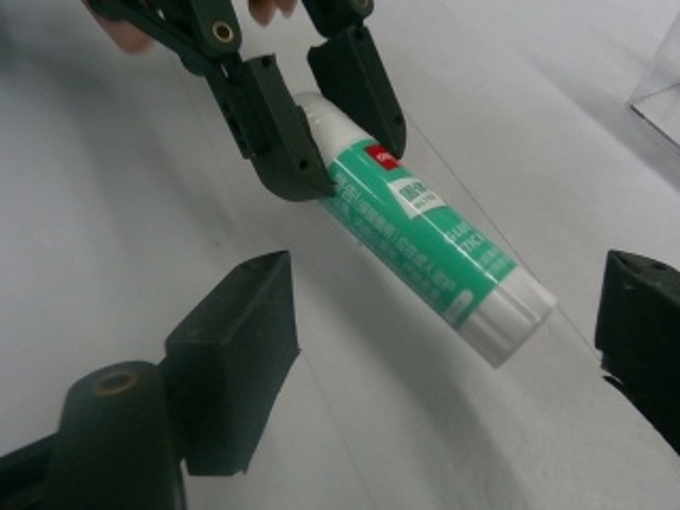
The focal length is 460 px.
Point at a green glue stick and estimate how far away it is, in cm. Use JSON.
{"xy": [477, 287], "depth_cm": 11.6}
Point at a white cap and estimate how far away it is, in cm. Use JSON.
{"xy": [511, 313], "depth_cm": 11.5}
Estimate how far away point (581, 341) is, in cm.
17.0
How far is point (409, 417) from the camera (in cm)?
15.0
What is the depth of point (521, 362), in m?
0.163
